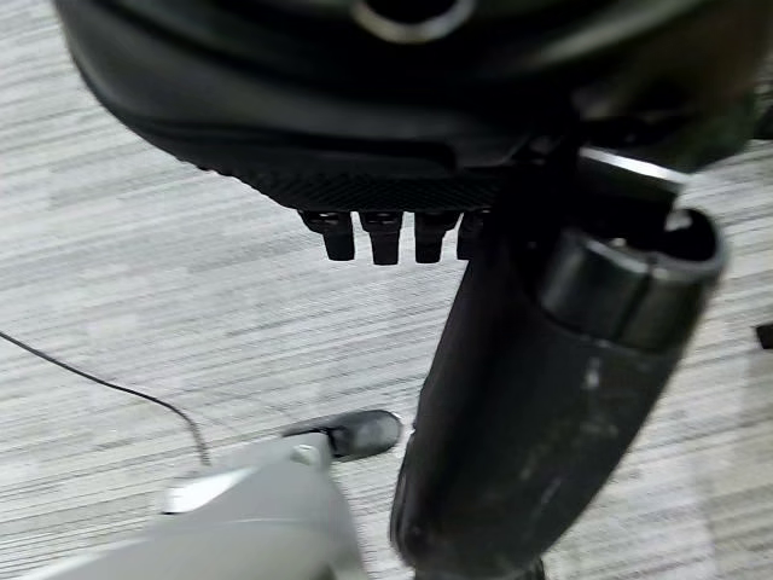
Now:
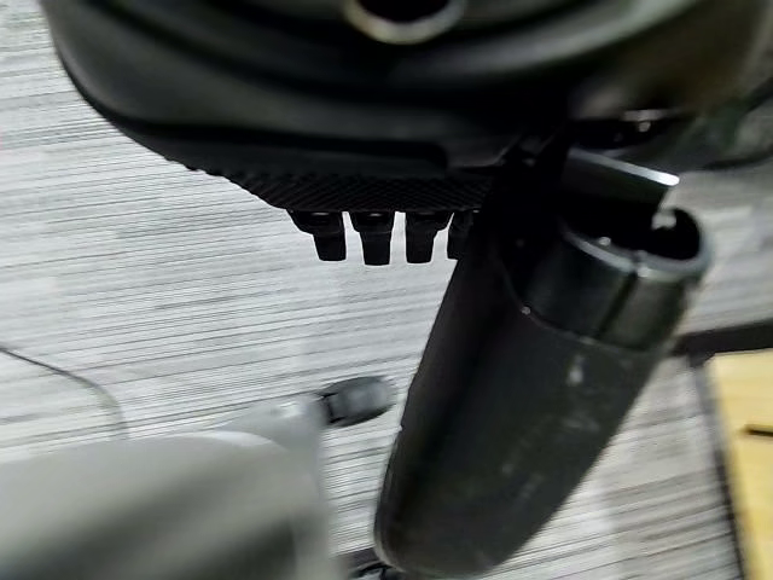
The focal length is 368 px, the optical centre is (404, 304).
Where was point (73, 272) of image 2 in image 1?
[153, 307]
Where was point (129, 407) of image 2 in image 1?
[210, 429]
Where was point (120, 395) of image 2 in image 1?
[201, 418]
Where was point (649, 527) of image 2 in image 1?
[756, 537]
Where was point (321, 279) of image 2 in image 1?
[375, 293]
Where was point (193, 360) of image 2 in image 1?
[263, 381]
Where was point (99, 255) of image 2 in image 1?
[174, 289]
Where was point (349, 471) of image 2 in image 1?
hidden
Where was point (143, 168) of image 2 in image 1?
[205, 205]
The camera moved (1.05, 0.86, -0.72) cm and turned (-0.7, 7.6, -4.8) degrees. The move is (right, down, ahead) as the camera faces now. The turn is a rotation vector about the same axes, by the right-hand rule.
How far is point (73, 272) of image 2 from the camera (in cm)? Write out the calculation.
Same point in image 1: (153, 307)
Lens distortion: small
With the camera's turn undone = (153, 307) rotated by (0.7, -7.6, 4.8) degrees = (75, 277)
Disparity in y = 277 − 272 = 5 px, too small to triangulate
Depth by eye ≈ 57.7 cm
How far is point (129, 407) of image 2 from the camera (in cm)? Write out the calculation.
Same point in image 1: (210, 429)
Lens distortion: small
With the camera's turn undone = (210, 429) rotated by (0.7, -7.6, 4.8) degrees = (133, 414)
Disparity in y = 414 − 407 = 7 px, too small to triangulate
Depth by eye ≈ 55.2 cm
